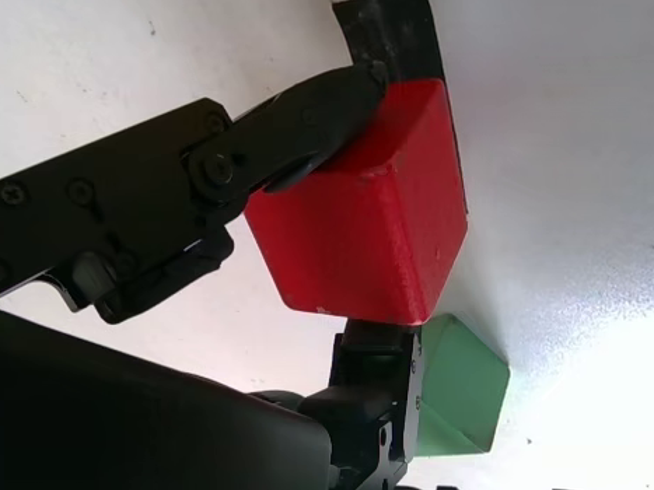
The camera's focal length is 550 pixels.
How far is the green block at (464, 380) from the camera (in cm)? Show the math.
Physical size ~ 5.8 cm
Endpoints: (462, 454), (466, 327)
Apparent size = sqrt((466 - 462)**2 + (454 - 327)**2) = 127 px
Depth = focal length * physical size / apparent size = 550 * 5.8 / 127 = 25.1 cm
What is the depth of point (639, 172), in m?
0.17
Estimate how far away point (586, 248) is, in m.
0.20
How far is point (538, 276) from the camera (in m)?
0.22
